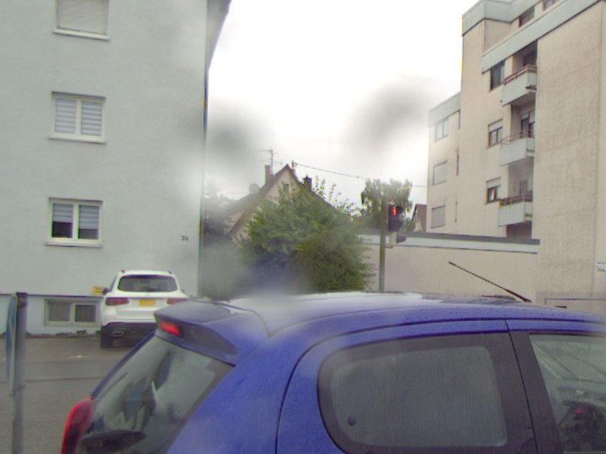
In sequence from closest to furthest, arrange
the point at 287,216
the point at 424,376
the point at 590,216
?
the point at 424,376, the point at 287,216, the point at 590,216

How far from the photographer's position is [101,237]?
20.9 metres

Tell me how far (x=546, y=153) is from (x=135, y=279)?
832 inches

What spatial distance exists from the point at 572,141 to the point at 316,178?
14.8 metres

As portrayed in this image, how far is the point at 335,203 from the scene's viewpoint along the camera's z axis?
60.4ft

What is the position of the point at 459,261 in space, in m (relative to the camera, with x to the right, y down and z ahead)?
(4.17, 0.88, 19.87)

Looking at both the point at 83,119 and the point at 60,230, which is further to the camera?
the point at 60,230

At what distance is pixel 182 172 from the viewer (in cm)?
2145

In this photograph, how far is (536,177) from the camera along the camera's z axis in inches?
1279

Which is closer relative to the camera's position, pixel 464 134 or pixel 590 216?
pixel 590 216

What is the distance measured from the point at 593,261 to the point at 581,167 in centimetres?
364

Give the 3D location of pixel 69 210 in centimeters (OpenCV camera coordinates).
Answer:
(-598, -35, 2093)

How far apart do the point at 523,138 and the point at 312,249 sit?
64.0 feet

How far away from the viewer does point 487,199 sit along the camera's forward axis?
37.3m

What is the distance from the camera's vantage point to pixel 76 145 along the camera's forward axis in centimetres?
2094

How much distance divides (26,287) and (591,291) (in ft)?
64.0

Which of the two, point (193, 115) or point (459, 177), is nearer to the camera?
point (193, 115)

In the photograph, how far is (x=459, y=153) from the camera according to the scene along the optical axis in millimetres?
41218

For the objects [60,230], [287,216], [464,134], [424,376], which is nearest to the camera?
[424,376]

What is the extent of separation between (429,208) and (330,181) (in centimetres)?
3237

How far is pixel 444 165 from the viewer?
48.5 meters

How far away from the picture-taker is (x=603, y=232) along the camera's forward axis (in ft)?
92.5

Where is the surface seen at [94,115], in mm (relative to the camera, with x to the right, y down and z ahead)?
(-5401, -2784, 21339)
